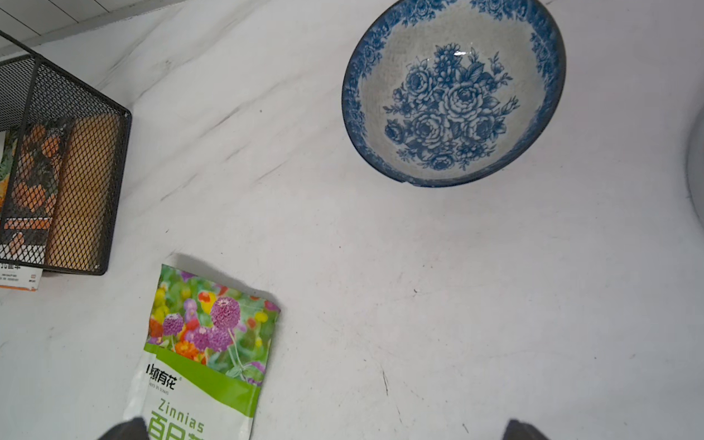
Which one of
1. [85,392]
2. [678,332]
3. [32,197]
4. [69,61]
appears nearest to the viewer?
[678,332]

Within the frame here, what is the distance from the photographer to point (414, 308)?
9.96 inches

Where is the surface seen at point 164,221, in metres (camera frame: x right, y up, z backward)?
(-0.177, -0.001, -0.342)

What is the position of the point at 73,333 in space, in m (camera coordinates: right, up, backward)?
(-0.276, -0.105, -0.350)

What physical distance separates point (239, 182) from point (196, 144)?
67mm

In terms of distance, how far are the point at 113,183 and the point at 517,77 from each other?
0.37 metres

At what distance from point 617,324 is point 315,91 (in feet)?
0.84

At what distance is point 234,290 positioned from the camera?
29.0 centimetres

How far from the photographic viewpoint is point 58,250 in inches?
13.91

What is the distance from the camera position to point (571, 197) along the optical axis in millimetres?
238

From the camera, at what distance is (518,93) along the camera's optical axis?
0.772 feet

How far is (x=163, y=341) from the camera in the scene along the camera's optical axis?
11.91 inches

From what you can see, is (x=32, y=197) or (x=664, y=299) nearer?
(x=664, y=299)

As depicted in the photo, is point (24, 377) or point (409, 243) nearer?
point (409, 243)

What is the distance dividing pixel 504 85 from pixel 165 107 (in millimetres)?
315

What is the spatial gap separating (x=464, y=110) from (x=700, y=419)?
200mm

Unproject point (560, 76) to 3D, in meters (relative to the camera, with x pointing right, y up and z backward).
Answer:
(0.104, 0.067, -0.198)

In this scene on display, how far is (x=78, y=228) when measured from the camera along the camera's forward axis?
0.35m

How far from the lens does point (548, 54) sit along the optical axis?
8.21 inches

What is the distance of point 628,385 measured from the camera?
21.0 cm

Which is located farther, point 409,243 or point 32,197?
point 32,197

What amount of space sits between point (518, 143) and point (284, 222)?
0.571 feet

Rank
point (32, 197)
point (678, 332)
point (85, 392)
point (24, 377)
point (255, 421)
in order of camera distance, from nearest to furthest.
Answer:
point (678, 332) → point (255, 421) → point (85, 392) → point (24, 377) → point (32, 197)
